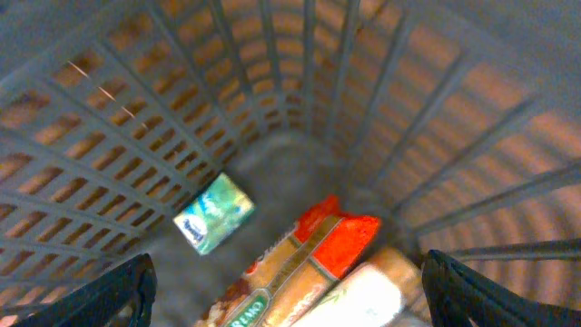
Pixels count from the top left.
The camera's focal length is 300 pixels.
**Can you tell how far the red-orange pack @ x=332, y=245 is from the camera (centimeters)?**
26.2 centimeters

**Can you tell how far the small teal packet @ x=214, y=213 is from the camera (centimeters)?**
32.6 centimeters

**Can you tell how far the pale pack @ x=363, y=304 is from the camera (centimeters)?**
25.5 centimeters

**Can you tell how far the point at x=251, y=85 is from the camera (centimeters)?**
27.2 centimeters

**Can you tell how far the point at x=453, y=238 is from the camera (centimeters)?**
23.8 centimeters

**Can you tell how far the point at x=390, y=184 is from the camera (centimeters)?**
27.9 centimeters

